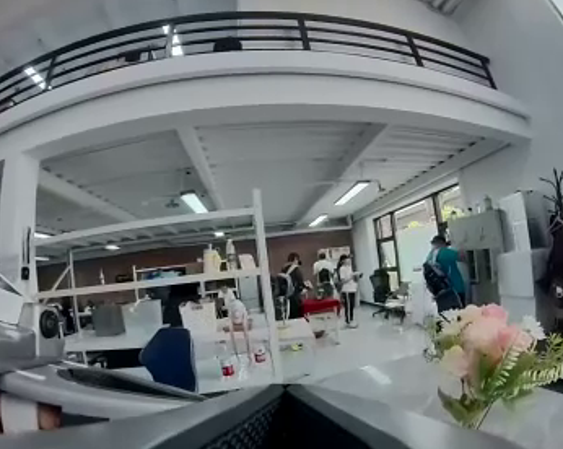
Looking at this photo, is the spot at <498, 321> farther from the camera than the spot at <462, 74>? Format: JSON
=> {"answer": false}
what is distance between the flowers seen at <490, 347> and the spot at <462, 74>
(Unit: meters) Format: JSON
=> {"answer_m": 3.72}
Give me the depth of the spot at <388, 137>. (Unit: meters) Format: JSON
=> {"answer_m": 2.98}
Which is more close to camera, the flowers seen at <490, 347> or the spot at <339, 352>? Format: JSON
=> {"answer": "flowers seen at <490, 347>"}
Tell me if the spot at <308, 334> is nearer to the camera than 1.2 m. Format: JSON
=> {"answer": false}
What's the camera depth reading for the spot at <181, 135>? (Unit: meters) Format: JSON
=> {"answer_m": 2.12}
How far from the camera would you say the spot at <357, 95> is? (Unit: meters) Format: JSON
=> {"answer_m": 1.93}
